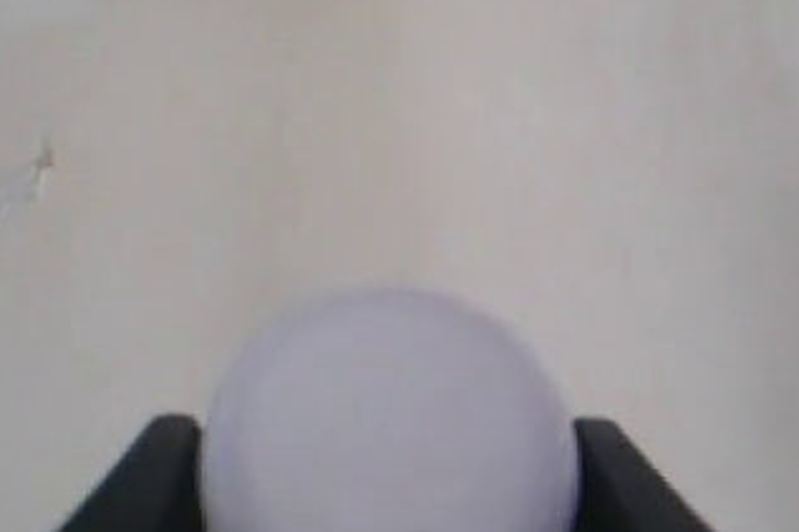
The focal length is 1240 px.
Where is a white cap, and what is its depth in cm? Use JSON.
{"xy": [389, 455], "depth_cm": 10.6}
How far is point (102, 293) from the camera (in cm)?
39.3
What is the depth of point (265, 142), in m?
0.423
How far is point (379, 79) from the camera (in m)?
0.436
